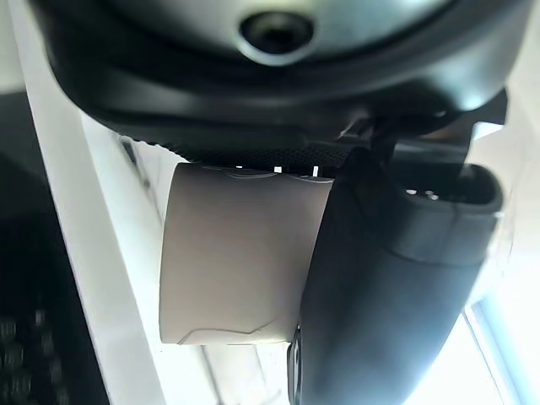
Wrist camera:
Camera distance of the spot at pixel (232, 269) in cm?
9.2 cm
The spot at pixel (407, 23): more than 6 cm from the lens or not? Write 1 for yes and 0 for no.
0
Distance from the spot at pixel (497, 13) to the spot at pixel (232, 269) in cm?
8.9 cm
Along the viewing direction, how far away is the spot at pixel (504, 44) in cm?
4.0 cm
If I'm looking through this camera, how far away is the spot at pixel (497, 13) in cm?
3.7 cm
